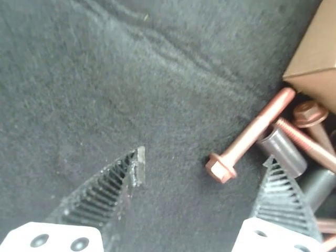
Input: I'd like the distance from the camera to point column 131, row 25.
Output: 13.5 centimetres
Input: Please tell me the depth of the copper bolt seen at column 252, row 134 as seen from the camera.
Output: 13.9 centimetres
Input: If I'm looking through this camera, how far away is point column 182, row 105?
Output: 14.2 centimetres
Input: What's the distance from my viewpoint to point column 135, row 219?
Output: 13.8 centimetres
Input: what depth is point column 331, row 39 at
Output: 12.2 centimetres
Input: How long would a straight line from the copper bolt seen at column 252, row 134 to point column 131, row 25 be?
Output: 9.3 centimetres
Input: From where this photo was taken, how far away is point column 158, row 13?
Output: 13.7 centimetres
